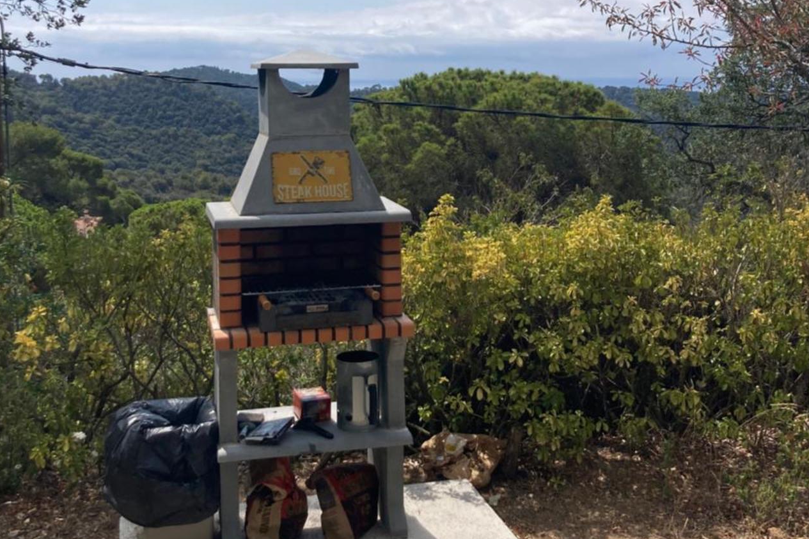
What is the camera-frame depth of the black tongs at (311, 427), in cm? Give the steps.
Opposite edges: (294, 423), (334, 434)
Real span parallel to the image plane: about 18.1 cm
Span in pixels = sqrt((334 - 294)^2 + (434 - 423)^2) = 41 px
Focal length: about 870 px
Depth = focal length * real span / span in pixels = 870 * 18.1 / 41 = 384.1 cm
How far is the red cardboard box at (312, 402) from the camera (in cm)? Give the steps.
Opposite edges: (292, 404), (331, 404)
Real span parallel to the image plane: about 17.5 cm
Span in pixels = 331 - 292 = 39 px
Depth = focal length * real span / span in pixels = 870 * 17.5 / 39 = 390.4 cm
